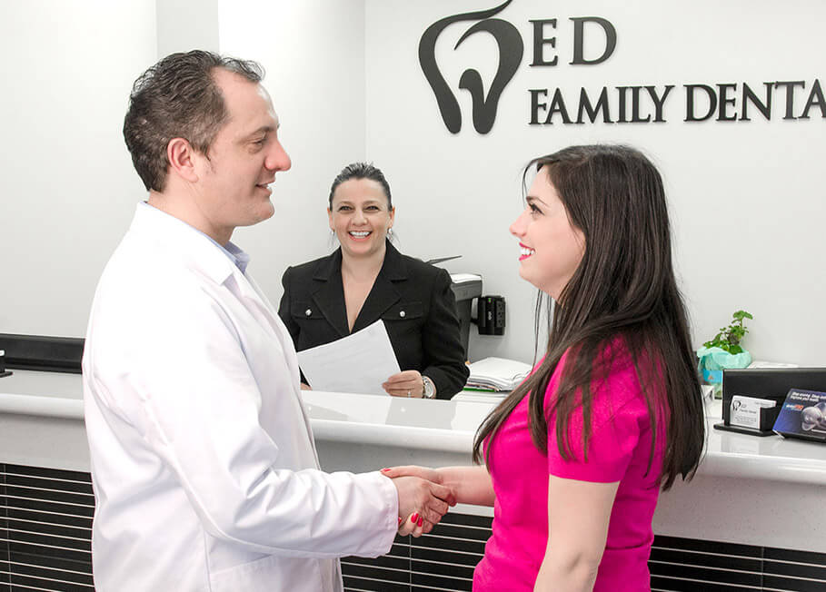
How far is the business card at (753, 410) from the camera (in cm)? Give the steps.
Edge pixels: (729, 414), (776, 414)
True size: about 9.9 cm
Size in the image = 776 - 729 = 47 px
Focal length: about 830 px
Distance from the camera = focal length * true size / size in the image = 830 * 9.9 / 47 = 174.8 cm
